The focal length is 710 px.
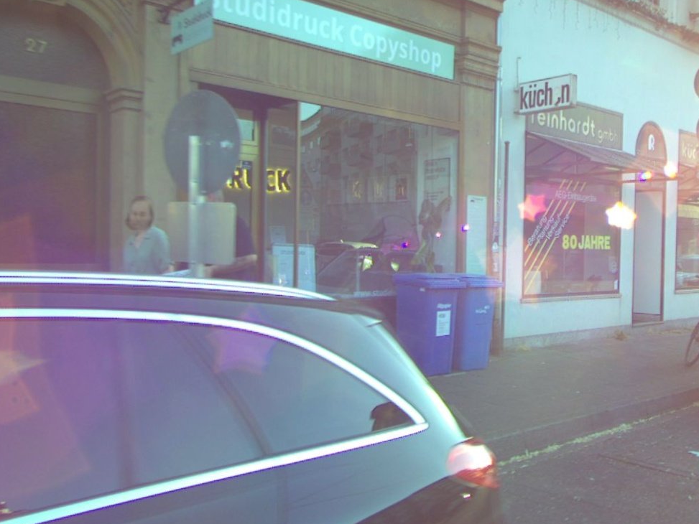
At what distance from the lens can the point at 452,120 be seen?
874cm

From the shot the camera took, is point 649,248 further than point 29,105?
Yes

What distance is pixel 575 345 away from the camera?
1011 centimetres

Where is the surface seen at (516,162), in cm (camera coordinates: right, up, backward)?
(229, 131, -978)

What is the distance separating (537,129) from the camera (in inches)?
396

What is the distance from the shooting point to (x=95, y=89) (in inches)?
244

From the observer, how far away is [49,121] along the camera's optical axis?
19.5 ft

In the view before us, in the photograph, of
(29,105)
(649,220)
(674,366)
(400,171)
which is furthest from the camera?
(649,220)

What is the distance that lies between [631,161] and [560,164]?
73.5 inches

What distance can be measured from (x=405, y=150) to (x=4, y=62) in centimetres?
583

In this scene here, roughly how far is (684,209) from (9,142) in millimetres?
13837

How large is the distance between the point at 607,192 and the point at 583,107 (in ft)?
4.74

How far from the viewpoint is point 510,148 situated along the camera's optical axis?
954cm

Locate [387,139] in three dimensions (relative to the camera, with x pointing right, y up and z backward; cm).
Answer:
(56, 175, -1061)

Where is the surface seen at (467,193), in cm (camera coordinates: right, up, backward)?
(148, 83, -898)

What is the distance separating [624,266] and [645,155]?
1744 millimetres

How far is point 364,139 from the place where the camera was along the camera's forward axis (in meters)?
11.0

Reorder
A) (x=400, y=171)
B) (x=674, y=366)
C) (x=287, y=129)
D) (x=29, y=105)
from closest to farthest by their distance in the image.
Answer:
(x=29, y=105), (x=674, y=366), (x=400, y=171), (x=287, y=129)

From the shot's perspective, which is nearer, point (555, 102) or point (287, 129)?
point (555, 102)

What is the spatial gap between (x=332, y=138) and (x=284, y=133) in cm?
82

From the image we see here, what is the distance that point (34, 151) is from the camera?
587 cm

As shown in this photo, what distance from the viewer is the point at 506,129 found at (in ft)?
31.5

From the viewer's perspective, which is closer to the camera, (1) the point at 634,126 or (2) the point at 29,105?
(2) the point at 29,105
